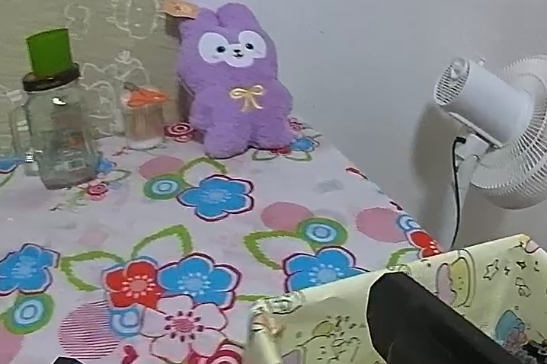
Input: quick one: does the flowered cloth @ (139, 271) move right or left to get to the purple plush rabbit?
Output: Right.
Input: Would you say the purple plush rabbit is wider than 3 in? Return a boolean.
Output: True
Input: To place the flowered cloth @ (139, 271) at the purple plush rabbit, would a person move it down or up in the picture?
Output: Up.
